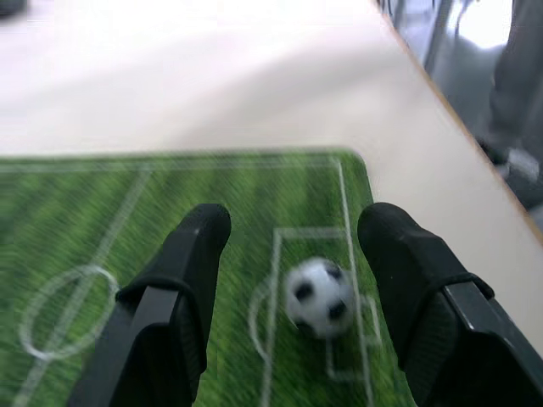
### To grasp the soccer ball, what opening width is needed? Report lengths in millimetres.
22

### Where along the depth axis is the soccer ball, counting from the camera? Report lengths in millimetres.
104

